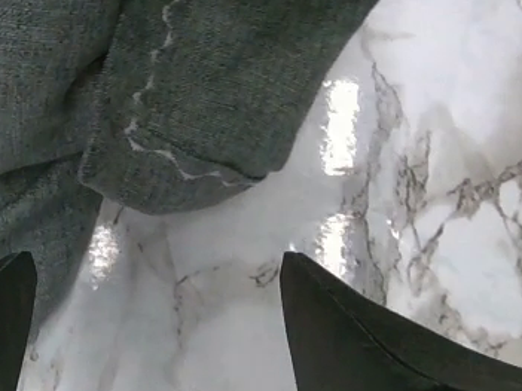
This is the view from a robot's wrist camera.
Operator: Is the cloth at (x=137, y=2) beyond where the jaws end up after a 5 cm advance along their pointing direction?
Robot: Yes
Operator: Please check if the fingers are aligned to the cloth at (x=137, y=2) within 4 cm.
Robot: Yes
